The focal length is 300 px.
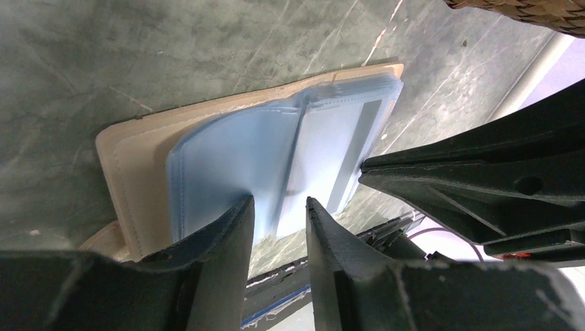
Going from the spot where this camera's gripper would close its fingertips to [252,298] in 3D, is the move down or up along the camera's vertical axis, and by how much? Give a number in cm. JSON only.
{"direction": "down", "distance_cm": 9.5}

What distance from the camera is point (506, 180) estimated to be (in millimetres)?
127

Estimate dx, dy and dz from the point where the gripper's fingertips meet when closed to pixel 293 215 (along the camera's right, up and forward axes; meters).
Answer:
(0.007, -0.011, 0.025)

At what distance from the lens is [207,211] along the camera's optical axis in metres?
0.129

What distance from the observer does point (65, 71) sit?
0.233ft

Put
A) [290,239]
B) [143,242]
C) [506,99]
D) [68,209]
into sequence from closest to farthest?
1. [68,209]
2. [143,242]
3. [290,239]
4. [506,99]

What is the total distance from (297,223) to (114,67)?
0.132 meters

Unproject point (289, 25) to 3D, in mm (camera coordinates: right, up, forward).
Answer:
(-1, 51, 107)

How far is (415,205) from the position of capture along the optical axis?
0.173 m

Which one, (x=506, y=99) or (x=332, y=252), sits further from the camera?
(x=506, y=99)

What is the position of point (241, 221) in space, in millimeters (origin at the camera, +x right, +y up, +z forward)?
(-19, -20, 111)

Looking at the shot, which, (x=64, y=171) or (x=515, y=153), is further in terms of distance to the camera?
(x=515, y=153)

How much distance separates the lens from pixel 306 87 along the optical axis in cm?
13.1

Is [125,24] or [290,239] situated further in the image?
[290,239]

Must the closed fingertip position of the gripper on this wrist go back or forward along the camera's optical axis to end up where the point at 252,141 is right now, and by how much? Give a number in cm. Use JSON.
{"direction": "back", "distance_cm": 2.8}

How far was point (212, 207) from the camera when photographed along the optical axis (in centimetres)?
12.9

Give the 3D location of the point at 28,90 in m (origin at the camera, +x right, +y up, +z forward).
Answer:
(-0.061, 0.018, 0.068)

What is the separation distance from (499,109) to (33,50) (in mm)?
595

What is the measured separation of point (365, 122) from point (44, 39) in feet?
0.424

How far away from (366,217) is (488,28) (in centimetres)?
22.0

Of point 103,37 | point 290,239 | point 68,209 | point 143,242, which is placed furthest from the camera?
point 290,239

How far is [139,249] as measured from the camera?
118mm

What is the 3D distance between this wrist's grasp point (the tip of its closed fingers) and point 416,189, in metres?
0.075

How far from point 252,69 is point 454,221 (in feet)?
0.470

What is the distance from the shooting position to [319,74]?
0.446 feet

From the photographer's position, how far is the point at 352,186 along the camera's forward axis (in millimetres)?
193

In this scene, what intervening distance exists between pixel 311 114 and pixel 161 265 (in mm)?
85
